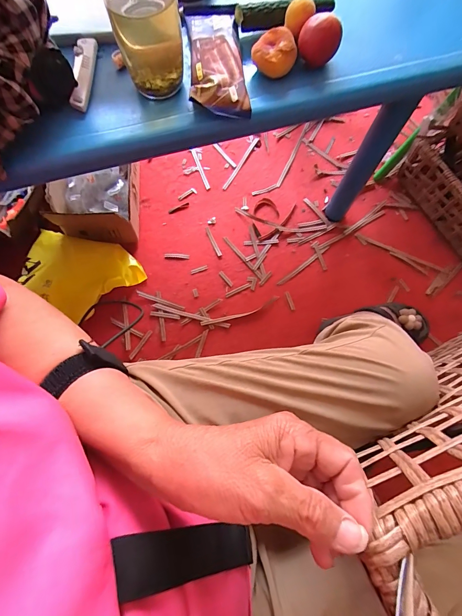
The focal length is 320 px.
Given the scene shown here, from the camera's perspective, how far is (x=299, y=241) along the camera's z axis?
35.92 inches

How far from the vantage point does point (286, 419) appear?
20.5 cm

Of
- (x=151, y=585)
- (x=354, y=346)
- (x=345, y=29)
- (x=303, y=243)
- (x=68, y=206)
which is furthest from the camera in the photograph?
(x=303, y=243)

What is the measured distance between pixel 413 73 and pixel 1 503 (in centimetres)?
62.8

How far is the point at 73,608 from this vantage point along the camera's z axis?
0.146 metres

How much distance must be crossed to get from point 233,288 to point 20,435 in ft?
2.364

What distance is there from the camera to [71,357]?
24.5cm

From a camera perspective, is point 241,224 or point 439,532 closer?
point 439,532

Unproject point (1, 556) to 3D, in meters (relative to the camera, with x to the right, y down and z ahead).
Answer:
(-0.100, 0.108, 0.139)

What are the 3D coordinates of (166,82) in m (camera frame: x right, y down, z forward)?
(-0.083, -0.289, 0.408)

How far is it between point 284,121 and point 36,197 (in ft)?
2.148

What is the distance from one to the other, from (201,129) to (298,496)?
0.427 meters

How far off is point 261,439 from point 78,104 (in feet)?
1.489

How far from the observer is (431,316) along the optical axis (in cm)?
84.3

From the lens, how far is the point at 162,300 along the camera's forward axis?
33.49 inches

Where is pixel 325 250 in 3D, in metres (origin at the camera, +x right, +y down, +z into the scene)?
(0.270, -0.164, 0.909)

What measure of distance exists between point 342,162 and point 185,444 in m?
1.042

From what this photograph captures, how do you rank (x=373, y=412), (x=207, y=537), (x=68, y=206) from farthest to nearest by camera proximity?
1. (x=68, y=206)
2. (x=373, y=412)
3. (x=207, y=537)

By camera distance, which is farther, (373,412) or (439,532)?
(373,412)

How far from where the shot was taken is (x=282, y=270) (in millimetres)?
890

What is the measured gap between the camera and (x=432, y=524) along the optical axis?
0.579ft

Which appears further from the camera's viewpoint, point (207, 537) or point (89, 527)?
point (207, 537)

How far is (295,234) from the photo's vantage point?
91.5 centimetres
